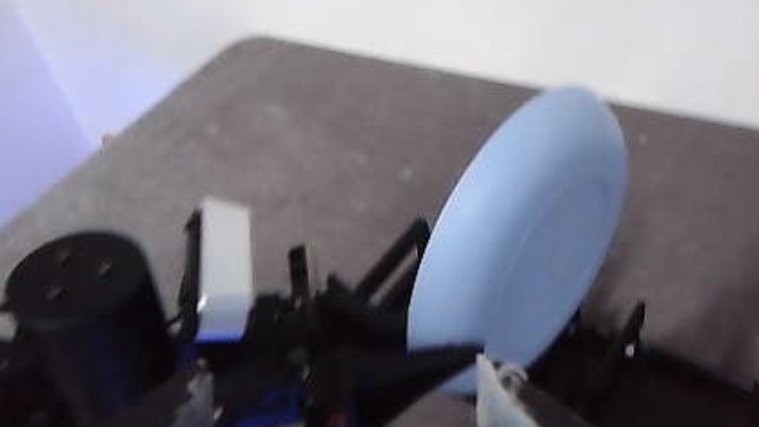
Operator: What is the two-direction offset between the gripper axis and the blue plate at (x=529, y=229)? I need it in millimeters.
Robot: Right 90 mm and down 85 mm.
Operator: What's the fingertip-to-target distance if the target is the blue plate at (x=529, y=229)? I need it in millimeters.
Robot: 309 mm.
